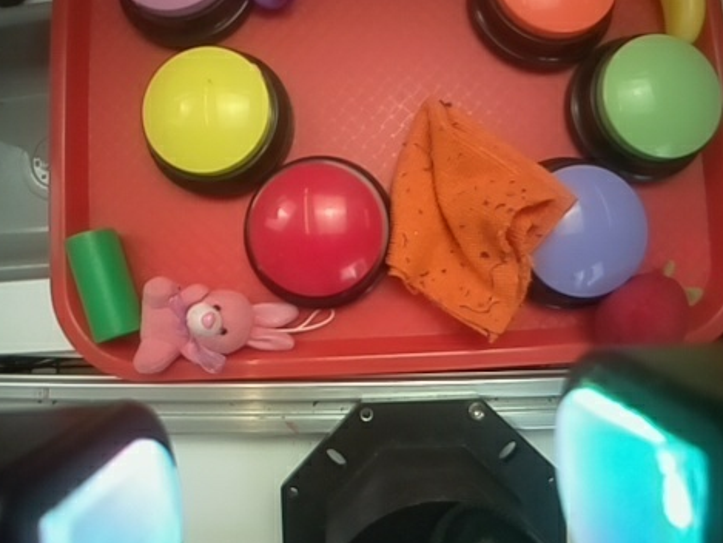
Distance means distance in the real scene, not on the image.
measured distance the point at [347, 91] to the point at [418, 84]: 4.3 cm
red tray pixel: [369, 28]
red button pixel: [316, 229]
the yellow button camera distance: 26.9 cm
